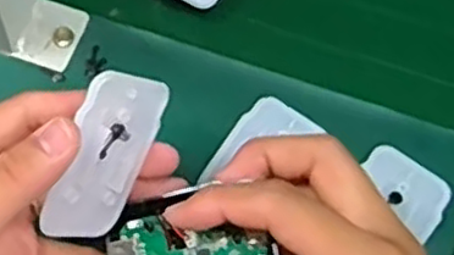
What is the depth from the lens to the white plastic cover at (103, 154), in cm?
31.0
